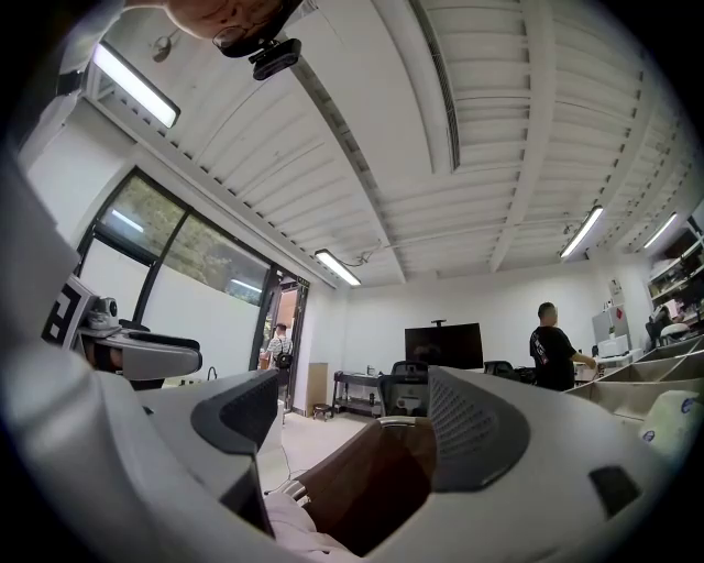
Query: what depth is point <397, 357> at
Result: 3.09 metres.
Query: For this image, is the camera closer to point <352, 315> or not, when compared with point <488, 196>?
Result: Nope.
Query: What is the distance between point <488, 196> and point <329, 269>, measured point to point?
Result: 3.15 metres.
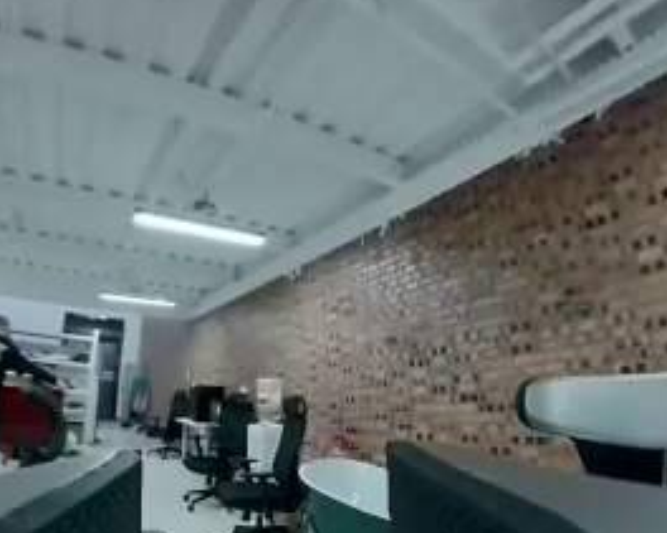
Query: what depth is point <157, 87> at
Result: 1.95 metres.
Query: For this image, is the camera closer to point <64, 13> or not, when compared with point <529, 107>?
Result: Yep.
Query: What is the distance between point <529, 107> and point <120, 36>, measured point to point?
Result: 2.46 metres.
